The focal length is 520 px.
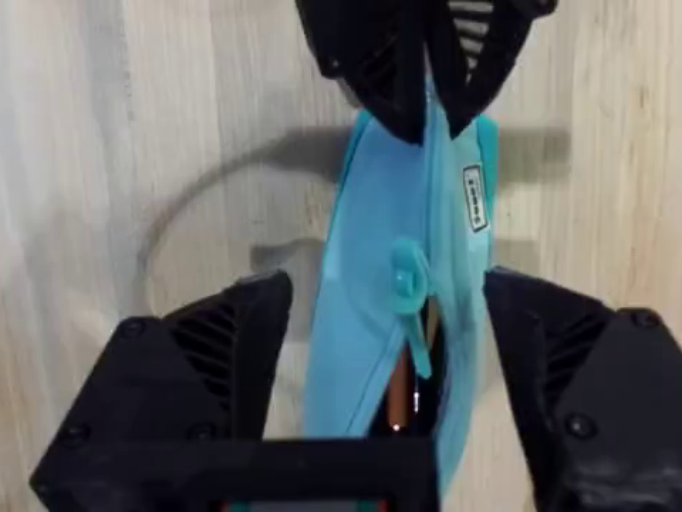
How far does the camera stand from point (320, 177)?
0.30 metres

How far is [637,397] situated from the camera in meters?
0.11

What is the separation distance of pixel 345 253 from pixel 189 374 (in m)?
0.14

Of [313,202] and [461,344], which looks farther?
[313,202]

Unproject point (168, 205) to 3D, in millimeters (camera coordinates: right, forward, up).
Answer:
(-98, 305, 29)

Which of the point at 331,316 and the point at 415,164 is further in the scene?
the point at 331,316

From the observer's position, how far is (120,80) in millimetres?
290

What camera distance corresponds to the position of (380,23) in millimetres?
175

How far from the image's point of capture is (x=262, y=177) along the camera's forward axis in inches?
11.74

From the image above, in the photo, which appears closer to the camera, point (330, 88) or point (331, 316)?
point (331, 316)

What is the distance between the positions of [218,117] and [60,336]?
16.3 centimetres

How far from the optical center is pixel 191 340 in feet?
0.48

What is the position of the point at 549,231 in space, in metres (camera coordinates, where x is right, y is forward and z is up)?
(0.123, 0.297, 0.015)

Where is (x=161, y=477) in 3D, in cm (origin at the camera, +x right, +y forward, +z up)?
(-3.3, 9.9, -4.0)

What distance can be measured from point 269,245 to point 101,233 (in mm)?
96

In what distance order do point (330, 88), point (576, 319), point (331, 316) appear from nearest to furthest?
point (576, 319) < point (331, 316) < point (330, 88)

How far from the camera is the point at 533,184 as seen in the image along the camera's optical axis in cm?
29.1

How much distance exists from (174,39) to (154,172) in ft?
0.24

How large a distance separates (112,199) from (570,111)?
26.3cm

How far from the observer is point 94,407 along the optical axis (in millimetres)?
120

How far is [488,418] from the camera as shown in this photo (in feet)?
1.07

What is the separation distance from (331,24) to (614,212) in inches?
8.35

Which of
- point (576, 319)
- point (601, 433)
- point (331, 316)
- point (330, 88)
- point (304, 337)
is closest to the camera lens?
point (601, 433)
